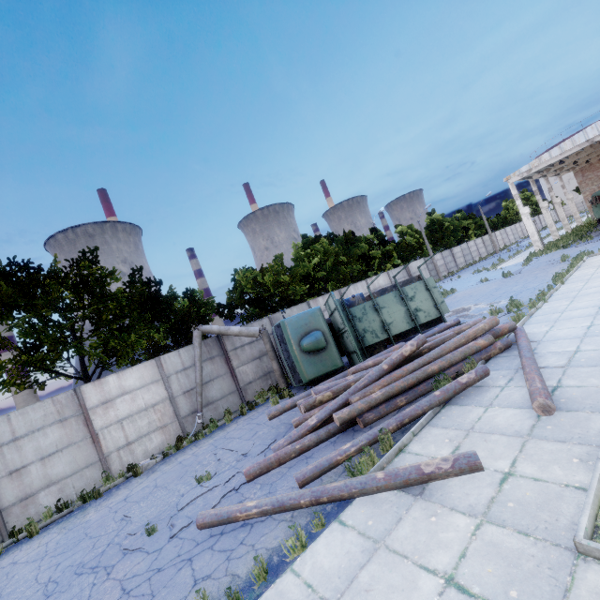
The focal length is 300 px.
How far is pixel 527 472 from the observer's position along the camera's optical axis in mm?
4516

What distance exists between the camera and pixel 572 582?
2992 millimetres

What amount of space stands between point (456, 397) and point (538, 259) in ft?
85.6

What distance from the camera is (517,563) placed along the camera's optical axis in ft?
11.0

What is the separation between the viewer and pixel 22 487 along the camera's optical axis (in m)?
9.96

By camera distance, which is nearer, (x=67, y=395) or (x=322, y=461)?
(x=322, y=461)

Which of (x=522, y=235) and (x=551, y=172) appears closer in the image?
(x=551, y=172)

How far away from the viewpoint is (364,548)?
4.27 metres

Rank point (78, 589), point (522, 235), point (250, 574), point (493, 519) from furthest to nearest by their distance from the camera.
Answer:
point (522, 235) → point (78, 589) → point (250, 574) → point (493, 519)

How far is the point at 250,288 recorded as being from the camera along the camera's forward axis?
750 inches

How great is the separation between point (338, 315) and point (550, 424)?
8015 mm

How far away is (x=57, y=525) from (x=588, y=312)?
59.1ft

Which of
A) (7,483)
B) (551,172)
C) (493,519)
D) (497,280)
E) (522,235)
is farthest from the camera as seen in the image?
(522,235)

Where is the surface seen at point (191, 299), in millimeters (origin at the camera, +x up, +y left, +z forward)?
(32, 7456, 20656)

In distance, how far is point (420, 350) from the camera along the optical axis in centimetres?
956

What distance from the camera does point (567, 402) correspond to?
575 centimetres

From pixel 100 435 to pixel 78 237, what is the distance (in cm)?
8586

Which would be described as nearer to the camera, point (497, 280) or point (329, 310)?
point (329, 310)

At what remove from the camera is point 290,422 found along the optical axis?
1027cm

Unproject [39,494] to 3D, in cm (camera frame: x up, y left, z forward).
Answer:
(-657, 879, 1013)

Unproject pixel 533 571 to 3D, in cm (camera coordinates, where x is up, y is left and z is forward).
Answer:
(-291, -251, 321)

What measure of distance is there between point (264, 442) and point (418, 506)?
18.1 ft

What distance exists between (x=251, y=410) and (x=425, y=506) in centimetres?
996
